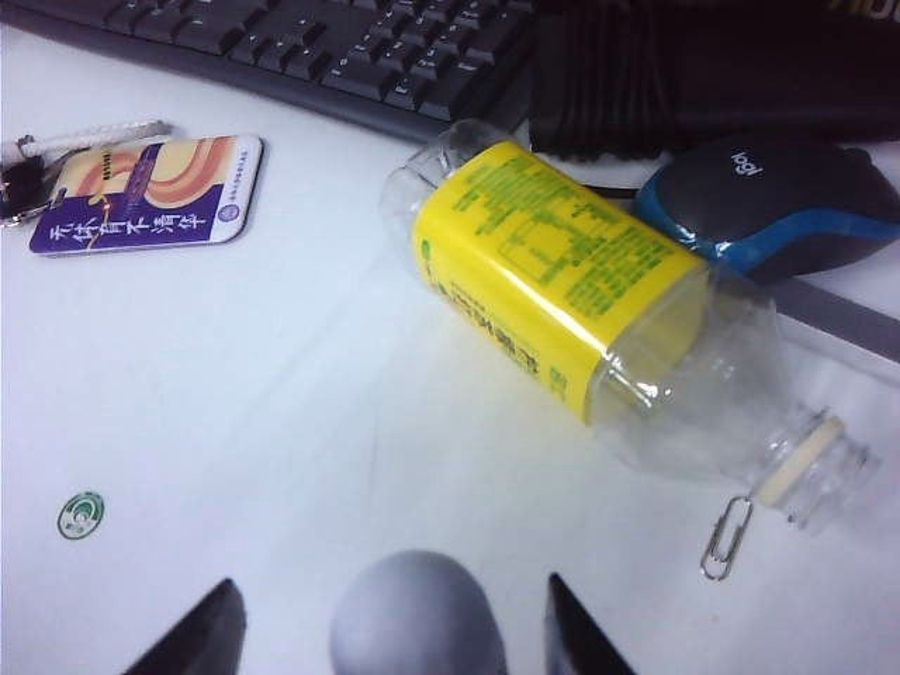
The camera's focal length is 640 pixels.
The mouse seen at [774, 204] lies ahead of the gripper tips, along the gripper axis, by 0.141 m.
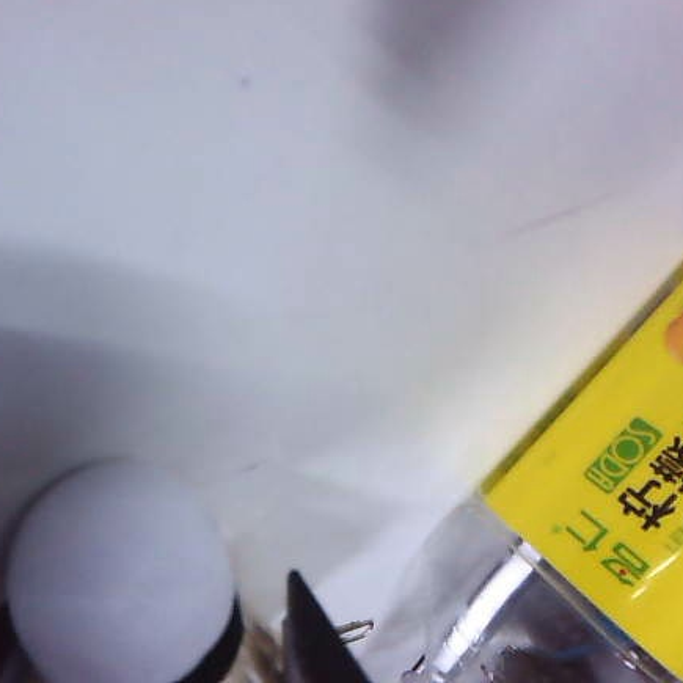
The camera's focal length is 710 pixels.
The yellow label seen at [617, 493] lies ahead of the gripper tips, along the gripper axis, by 0.054 m.
